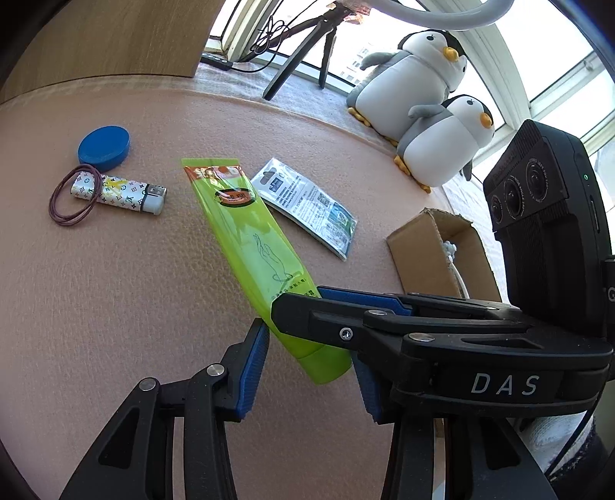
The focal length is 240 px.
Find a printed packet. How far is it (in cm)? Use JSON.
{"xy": [308, 204], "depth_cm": 20.8}
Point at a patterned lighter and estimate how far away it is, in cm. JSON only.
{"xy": [119, 192], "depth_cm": 12.0}
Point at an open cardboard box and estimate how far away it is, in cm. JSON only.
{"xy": [434, 262], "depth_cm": 20.6}
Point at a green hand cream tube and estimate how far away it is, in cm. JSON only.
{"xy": [254, 239], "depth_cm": 12.6}
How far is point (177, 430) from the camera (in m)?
0.095
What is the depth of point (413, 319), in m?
0.073
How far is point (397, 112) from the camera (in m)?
0.357
